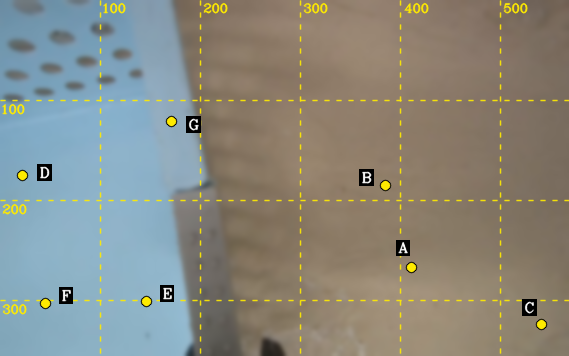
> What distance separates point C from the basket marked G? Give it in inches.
Approximately 8 inches
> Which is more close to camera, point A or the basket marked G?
The basket marked G
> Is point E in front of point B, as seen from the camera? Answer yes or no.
Yes
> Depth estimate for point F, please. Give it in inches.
Approximately 5 inches
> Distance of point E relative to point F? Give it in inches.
Approximately 2 inches
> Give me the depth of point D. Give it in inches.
Approximately 5 inches
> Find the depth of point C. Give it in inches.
Approximately 7 inches
